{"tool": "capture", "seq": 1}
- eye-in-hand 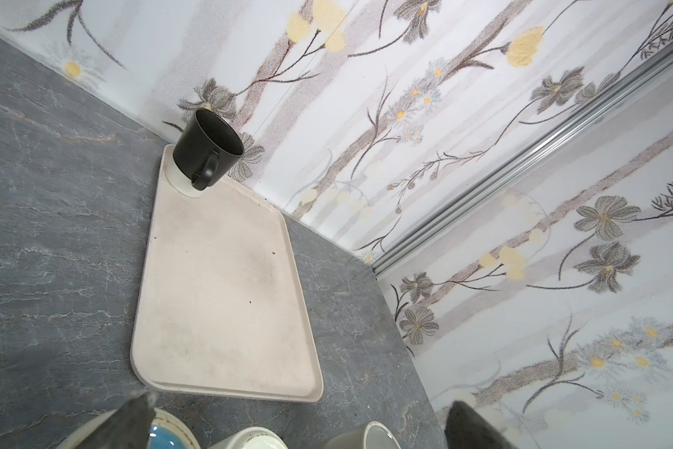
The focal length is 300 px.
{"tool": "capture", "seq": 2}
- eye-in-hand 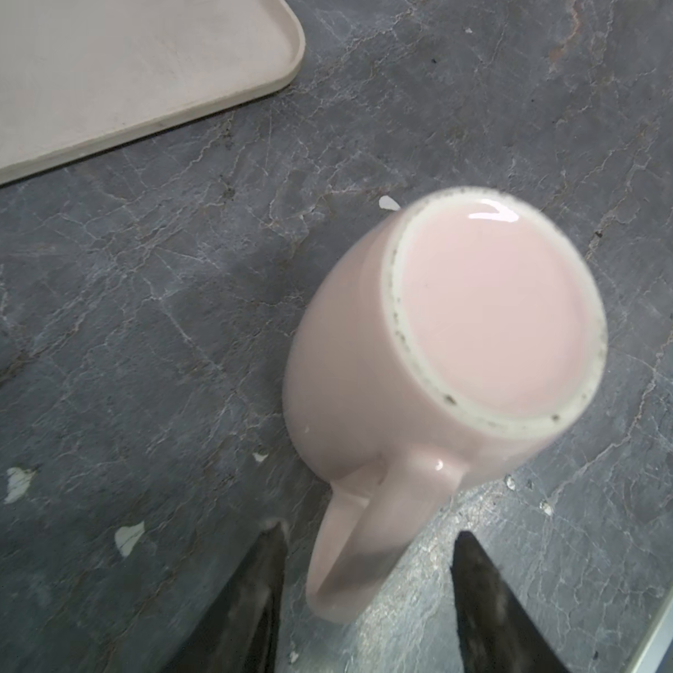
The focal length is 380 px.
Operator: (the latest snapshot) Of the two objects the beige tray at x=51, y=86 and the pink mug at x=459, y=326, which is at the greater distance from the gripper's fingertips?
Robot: The beige tray.
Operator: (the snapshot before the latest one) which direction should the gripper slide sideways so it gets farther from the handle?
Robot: Right.
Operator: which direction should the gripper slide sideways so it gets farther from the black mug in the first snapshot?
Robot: Right.
